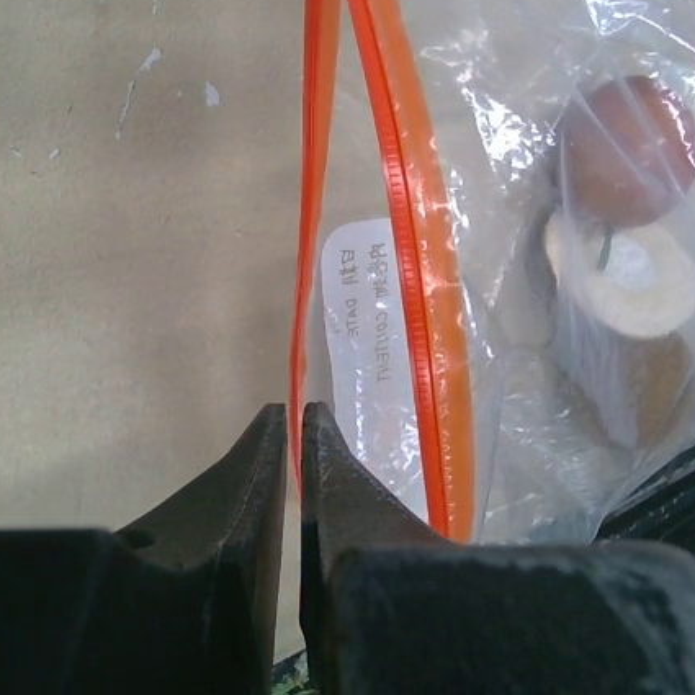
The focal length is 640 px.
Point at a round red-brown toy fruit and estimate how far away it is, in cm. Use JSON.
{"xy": [628, 156], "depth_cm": 32.9}
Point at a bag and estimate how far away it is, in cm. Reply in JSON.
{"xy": [527, 285], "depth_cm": 30.7}
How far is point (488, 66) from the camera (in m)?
0.272
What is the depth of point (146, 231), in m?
0.204
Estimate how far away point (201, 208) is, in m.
0.213
